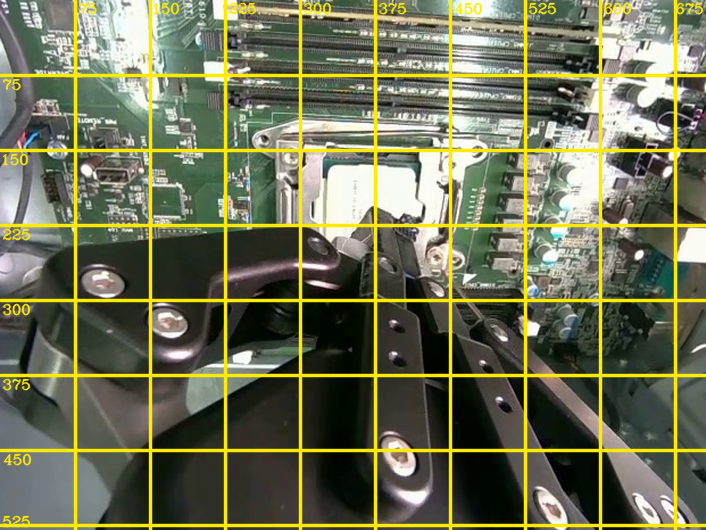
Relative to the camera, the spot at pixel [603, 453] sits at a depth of 3.3 in.
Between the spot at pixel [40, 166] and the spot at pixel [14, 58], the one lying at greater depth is the spot at pixel [40, 166].
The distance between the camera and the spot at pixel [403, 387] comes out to 3.0 in.
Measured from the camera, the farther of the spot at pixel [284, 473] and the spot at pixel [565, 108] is the spot at pixel [565, 108].
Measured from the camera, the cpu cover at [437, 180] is 7.9 in away.
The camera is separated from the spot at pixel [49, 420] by 2.9 in.
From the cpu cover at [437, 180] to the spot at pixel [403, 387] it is 5.5 in.
